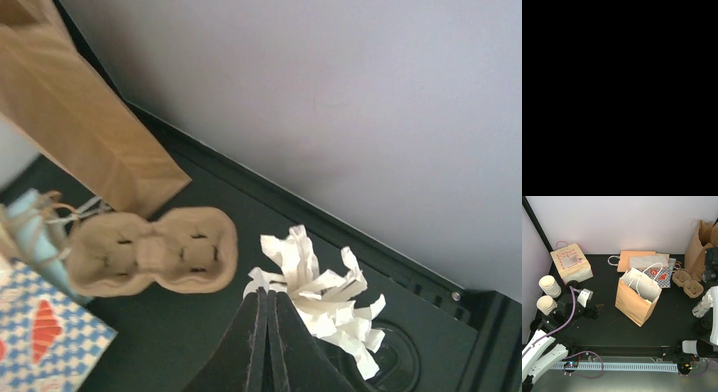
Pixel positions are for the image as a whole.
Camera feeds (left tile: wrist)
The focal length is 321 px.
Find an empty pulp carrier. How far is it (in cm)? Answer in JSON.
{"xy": [151, 253], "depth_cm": 39.9}
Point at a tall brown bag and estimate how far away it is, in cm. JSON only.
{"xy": [82, 114], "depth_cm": 32.7}
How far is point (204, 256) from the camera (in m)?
0.438
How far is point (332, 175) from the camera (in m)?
0.422
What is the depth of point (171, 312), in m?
0.440
